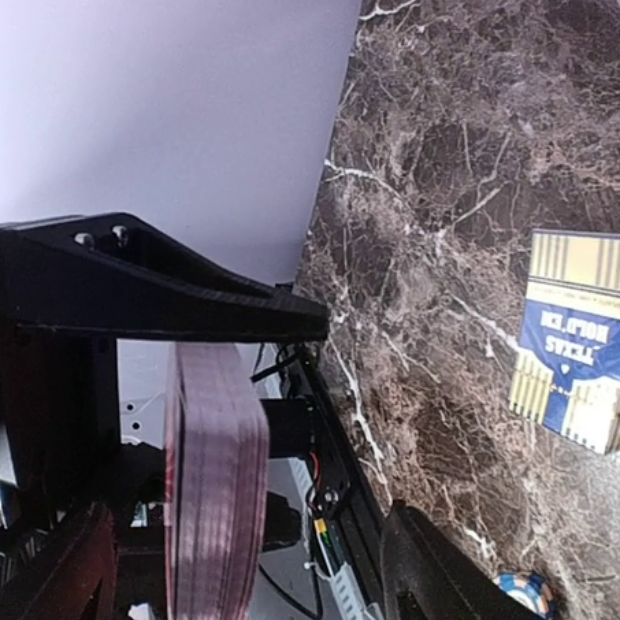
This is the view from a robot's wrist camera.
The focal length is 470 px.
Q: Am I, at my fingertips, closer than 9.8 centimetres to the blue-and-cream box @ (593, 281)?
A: no
